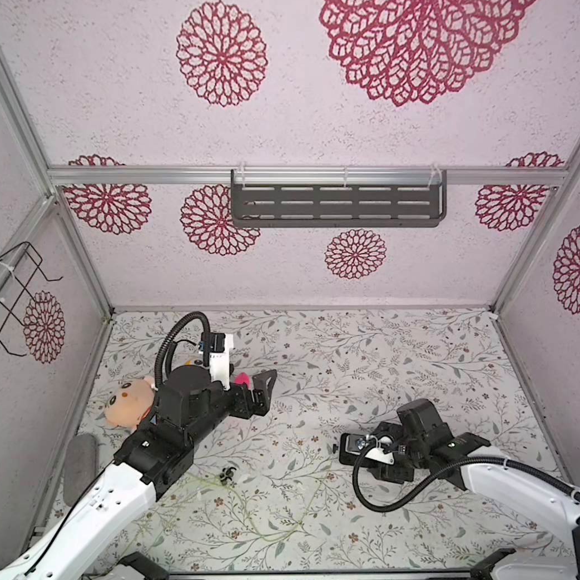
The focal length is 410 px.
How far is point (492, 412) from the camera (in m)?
1.015
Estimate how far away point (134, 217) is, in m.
1.042
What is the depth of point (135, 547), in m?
0.818
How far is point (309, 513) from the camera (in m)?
0.861
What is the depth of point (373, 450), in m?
0.758
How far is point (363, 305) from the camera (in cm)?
127.9
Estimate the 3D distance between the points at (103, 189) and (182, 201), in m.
0.184
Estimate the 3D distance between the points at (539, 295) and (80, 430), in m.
1.210
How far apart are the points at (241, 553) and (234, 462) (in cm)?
19.1
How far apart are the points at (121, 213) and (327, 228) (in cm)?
52.3
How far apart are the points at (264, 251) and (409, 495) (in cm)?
74.0
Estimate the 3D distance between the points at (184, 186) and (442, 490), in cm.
90.8
